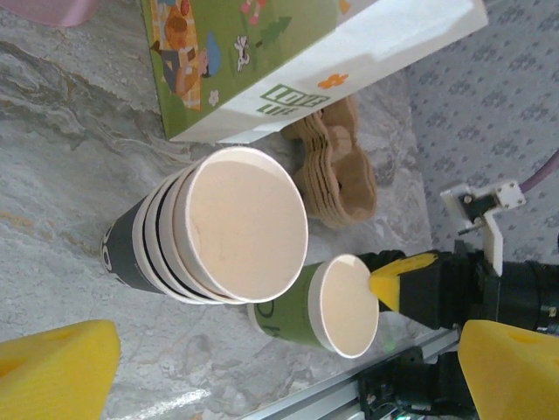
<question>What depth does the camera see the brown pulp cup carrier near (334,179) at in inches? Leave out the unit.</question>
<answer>16.0</answer>
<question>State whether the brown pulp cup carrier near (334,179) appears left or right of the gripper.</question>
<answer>right</answer>
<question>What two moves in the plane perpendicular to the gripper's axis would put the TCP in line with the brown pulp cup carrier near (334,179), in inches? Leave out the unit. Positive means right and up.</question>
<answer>[2.2, -2.8]</answer>
